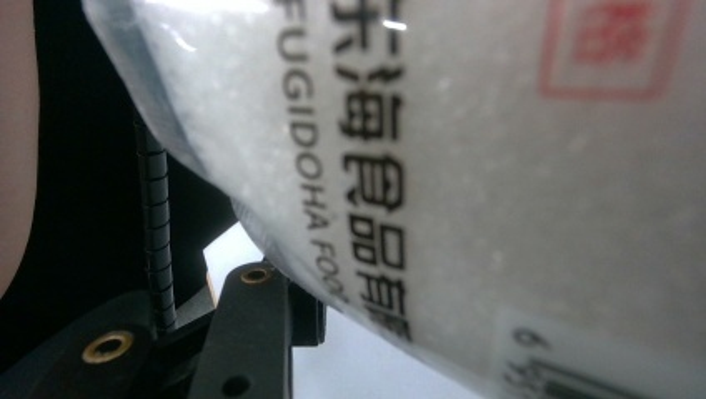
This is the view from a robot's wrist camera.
Question: distance from camera to the surface at x=393, y=373? Tell me briefly.
Answer: It's about 22.7 cm away.

Question: Compute the depth of the surface at x=312, y=348 in camera coordinates. Tell me briefly.
Answer: That's 26.8 cm.

Question: Can you see whether the surface at x=215, y=285 or the surface at x=139, y=306 is farther from the camera? Tell me briefly.
Answer: The surface at x=215, y=285 is the more distant one.

